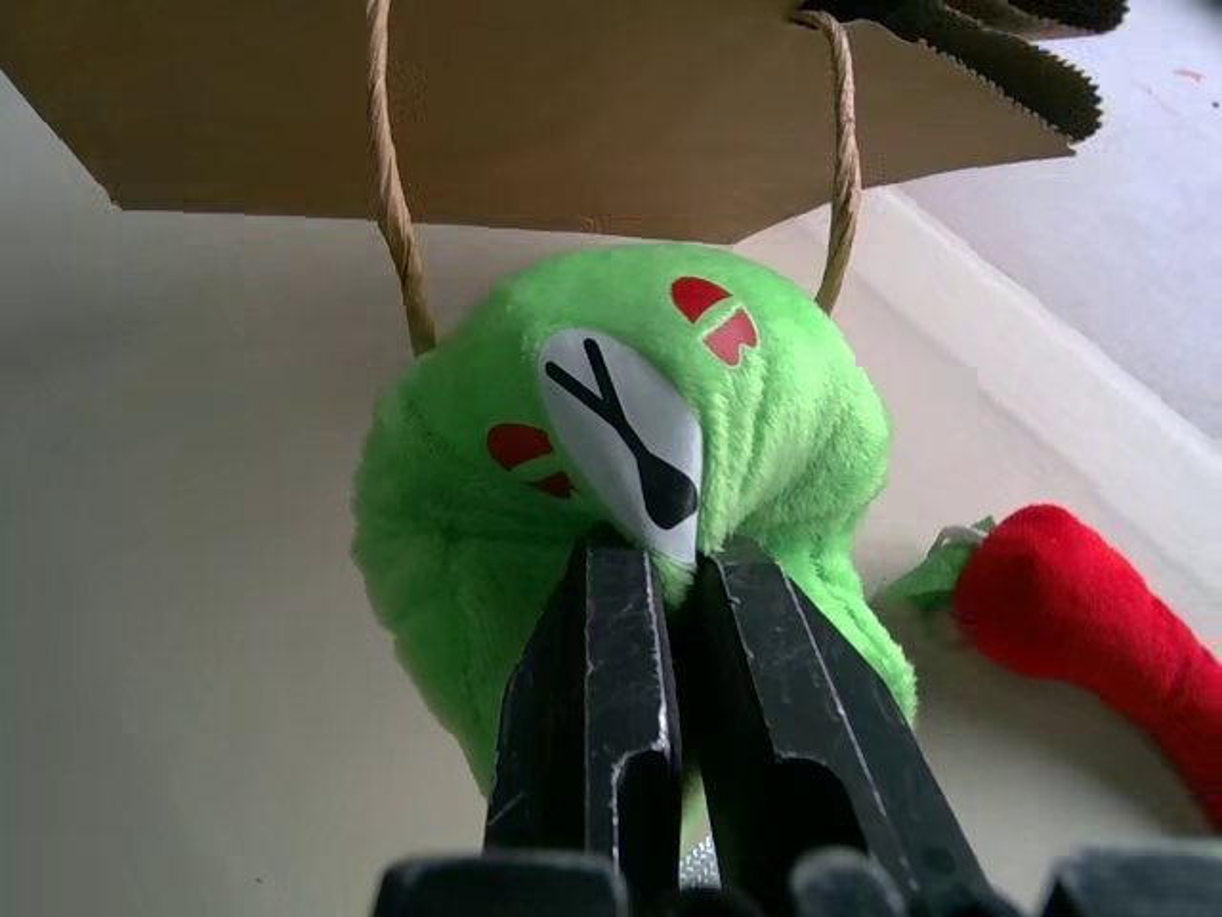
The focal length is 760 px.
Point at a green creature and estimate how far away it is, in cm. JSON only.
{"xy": [663, 392], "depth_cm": 8.5}
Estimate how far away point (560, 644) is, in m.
0.070
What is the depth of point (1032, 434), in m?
0.254
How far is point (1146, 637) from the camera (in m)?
0.197
